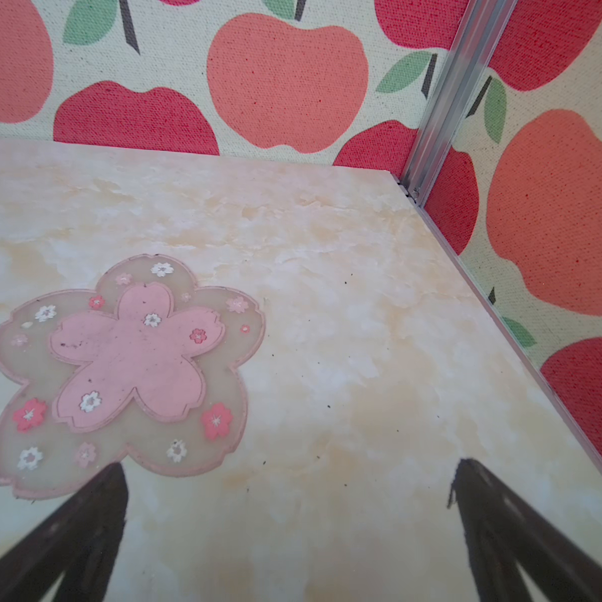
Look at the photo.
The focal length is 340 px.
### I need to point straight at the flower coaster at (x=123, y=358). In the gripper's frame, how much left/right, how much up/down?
Move 9.6 cm left and 3.6 cm down.

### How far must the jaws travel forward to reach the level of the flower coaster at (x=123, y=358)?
9.9 cm ahead.

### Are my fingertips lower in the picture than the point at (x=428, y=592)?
No.

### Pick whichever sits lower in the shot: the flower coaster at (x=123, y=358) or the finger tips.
The finger tips are lower in the shot.

